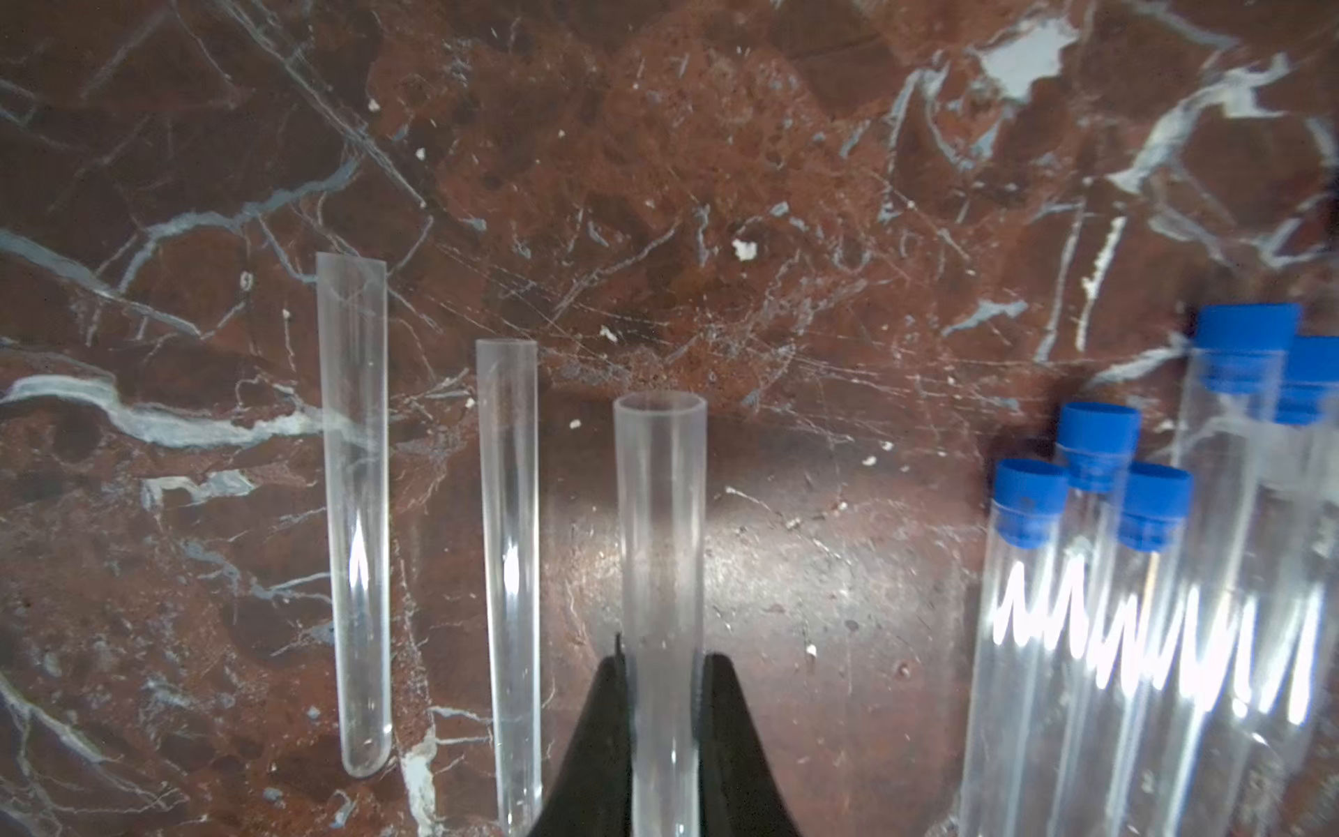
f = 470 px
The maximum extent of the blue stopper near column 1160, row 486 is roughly 0.8 inches.
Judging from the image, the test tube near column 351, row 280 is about 6.3 inches long.
